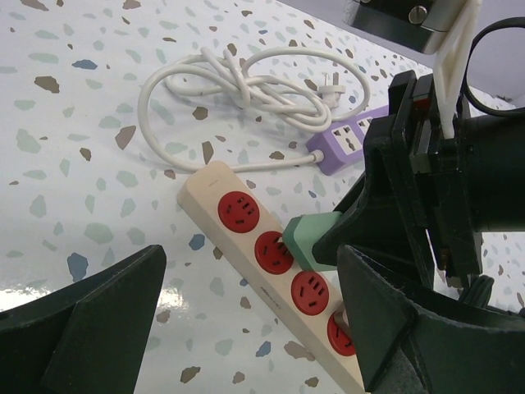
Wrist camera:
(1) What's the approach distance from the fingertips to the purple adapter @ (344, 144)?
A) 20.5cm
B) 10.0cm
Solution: A
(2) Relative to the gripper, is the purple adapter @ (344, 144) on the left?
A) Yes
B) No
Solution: B
